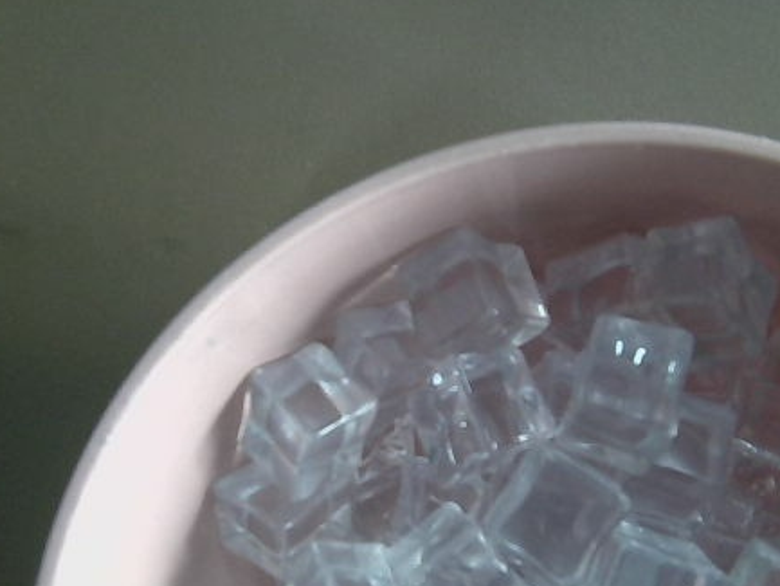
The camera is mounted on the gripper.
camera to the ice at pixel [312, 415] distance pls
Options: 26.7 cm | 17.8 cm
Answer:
17.8 cm
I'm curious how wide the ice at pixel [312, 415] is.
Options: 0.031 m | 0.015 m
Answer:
0.031 m
